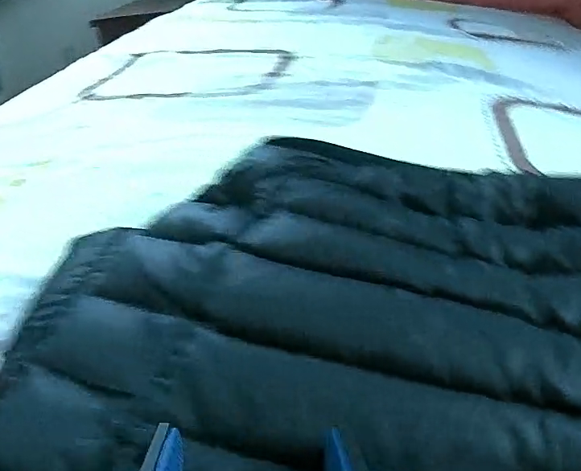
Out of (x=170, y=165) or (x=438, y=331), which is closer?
(x=438, y=331)

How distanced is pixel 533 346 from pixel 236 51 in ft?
1.876

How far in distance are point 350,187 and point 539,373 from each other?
4.44 inches

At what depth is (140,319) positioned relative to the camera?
152 mm

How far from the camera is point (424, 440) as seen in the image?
0.123 m

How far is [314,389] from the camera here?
0.438ft

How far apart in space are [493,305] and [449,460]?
0.064 meters

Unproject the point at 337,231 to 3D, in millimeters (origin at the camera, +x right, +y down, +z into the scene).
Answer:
(18, -2, 188)

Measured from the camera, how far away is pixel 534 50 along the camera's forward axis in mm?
719

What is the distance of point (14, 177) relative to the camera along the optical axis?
0.339 metres

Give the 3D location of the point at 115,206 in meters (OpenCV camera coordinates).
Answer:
(-0.108, -0.020, 0.295)

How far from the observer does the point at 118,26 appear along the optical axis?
1493 millimetres

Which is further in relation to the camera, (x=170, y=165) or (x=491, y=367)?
(x=170, y=165)

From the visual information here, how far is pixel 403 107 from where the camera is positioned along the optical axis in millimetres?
444

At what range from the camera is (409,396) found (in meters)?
0.133

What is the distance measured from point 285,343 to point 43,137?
1.175 ft

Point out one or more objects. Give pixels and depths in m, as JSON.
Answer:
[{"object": "bed", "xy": [175, 136], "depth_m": 0.382}]

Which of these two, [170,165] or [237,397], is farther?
[170,165]
